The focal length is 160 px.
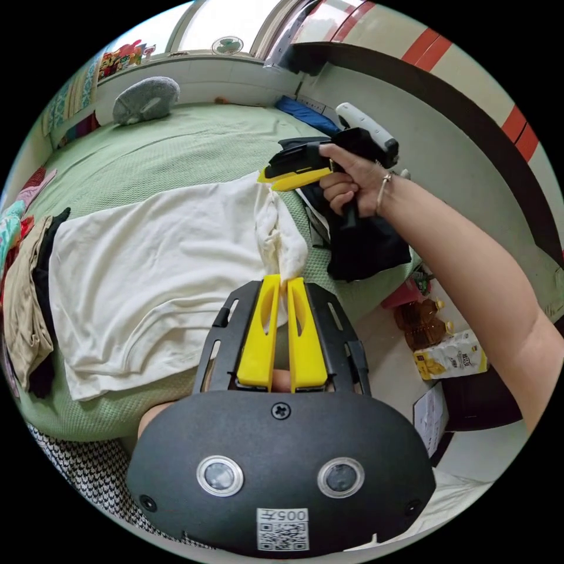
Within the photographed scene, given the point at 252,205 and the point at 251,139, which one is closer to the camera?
the point at 252,205

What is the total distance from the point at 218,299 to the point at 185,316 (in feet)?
0.203

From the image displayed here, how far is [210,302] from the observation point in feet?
0.852

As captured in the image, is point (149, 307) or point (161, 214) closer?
point (149, 307)

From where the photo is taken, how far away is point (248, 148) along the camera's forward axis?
49.8 cm

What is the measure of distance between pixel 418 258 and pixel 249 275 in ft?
2.554

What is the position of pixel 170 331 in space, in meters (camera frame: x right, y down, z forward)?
(-0.181, 0.072, 0.220)

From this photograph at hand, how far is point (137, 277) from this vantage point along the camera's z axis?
0.746 feet

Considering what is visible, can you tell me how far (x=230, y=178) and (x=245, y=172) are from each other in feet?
0.199

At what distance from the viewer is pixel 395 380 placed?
1.020 metres

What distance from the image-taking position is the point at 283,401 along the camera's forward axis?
0.050 metres

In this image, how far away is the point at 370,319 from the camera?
1.142 m

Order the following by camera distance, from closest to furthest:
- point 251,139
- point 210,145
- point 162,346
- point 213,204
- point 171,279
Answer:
point 162,346 < point 171,279 < point 213,204 < point 210,145 < point 251,139

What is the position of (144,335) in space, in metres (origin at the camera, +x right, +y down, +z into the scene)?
(-0.227, 0.080, 0.202)

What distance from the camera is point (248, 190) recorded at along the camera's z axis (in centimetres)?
35.5

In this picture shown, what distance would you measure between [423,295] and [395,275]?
707mm

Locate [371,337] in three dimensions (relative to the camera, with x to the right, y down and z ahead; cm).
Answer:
(64.1, 38.1, 109.0)

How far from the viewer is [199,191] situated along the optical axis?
1.124 feet

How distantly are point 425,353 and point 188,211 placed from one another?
5.991 feet

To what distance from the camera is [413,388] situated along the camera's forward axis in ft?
3.454

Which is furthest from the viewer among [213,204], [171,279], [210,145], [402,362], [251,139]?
[402,362]

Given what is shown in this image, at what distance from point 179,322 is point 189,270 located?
0.095 meters

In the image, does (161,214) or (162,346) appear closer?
(162,346)
